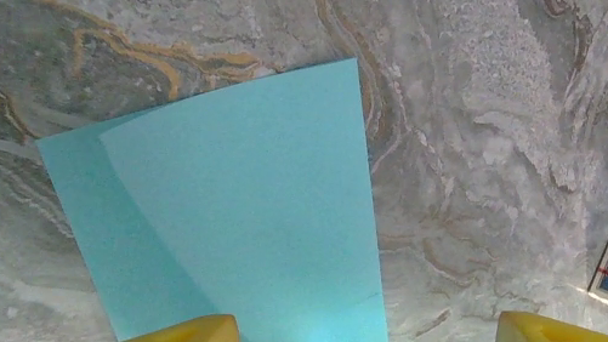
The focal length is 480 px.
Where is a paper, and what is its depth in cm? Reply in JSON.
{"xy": [225, 199], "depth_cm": 15.3}
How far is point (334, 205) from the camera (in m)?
0.182
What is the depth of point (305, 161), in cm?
16.9
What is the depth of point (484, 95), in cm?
22.4
